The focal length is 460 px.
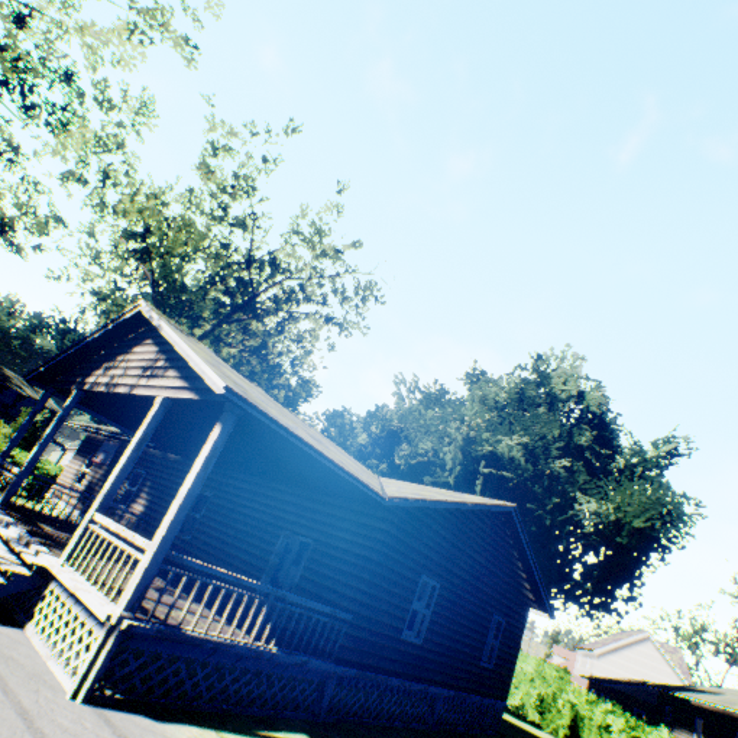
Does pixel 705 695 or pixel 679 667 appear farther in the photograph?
pixel 679 667

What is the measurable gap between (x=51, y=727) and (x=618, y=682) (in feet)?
192

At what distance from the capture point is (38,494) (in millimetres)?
28835

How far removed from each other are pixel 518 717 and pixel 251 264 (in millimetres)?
28506

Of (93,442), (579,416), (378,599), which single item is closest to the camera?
(378,599)

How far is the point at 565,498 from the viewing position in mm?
37200

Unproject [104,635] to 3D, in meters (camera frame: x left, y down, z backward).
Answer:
(3.60, 3.67, -6.04)

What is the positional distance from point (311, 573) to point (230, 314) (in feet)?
72.7

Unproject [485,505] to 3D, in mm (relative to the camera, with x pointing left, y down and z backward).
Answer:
(-3305, 3927, -12788)

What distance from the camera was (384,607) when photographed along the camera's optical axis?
34.0ft

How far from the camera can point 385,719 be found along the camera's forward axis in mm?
10575

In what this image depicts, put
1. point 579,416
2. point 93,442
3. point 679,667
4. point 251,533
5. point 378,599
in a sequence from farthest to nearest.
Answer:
point 679,667 → point 579,416 → point 93,442 → point 251,533 → point 378,599

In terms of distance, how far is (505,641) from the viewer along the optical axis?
15350mm

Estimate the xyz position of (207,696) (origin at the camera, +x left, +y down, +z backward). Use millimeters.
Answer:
(2621, 5360, -7111)

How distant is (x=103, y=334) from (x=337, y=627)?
30.7 ft

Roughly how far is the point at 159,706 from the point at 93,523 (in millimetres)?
3332

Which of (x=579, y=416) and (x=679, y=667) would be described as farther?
(x=679, y=667)

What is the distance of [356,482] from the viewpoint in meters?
8.94

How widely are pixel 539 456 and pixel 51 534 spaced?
111ft

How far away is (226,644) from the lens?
23.5ft

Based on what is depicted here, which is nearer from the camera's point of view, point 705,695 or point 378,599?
point 378,599

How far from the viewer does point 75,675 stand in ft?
21.2

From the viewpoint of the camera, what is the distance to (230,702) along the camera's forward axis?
743 cm
